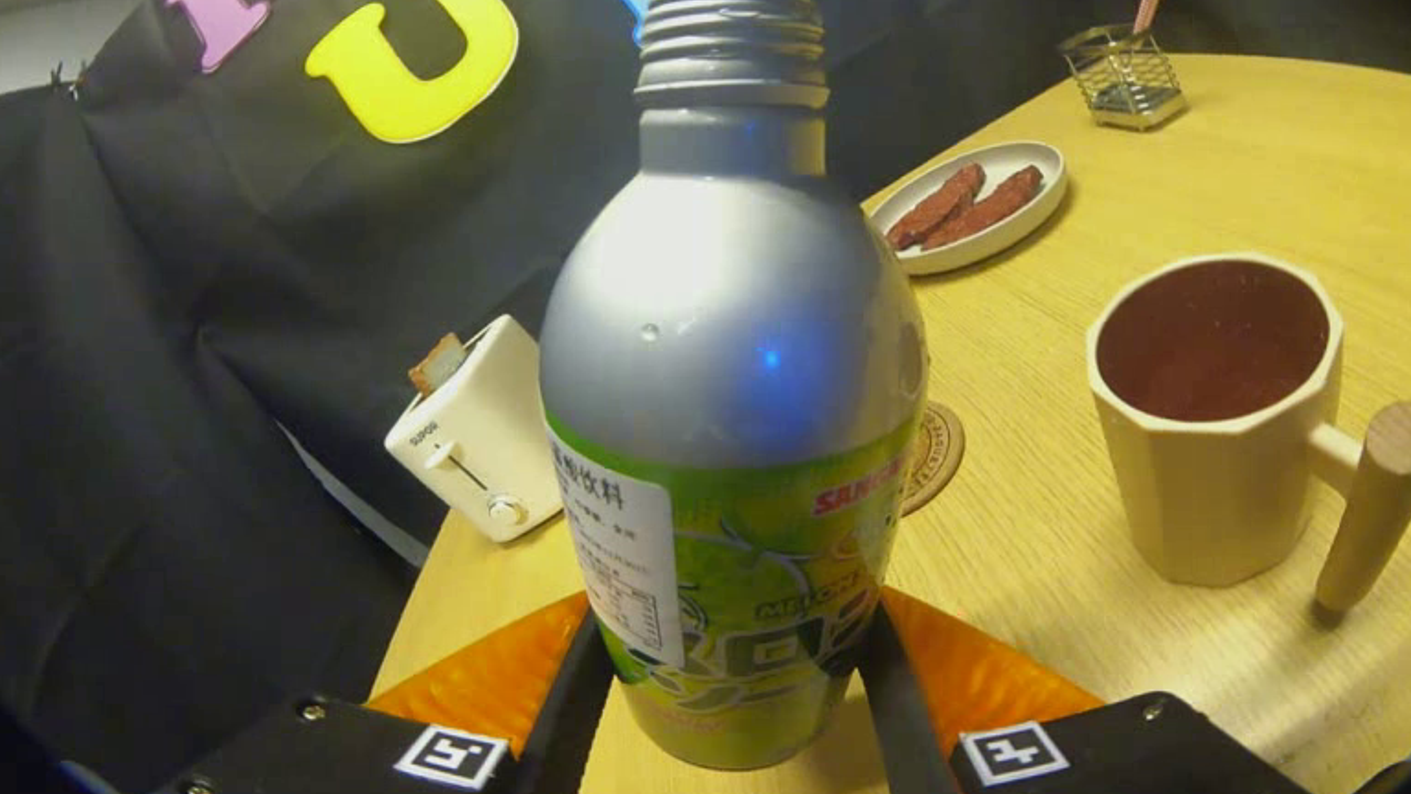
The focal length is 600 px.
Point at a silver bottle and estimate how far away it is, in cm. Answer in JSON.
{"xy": [732, 339], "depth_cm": 7.3}
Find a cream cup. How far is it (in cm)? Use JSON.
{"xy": [1209, 440], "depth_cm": 10.5}
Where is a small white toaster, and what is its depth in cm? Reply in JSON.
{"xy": [480, 431], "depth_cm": 42.3}
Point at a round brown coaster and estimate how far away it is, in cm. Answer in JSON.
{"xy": [934, 456], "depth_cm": 28.4}
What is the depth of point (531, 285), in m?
0.757
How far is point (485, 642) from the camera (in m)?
0.108
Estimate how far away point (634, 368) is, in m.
0.075
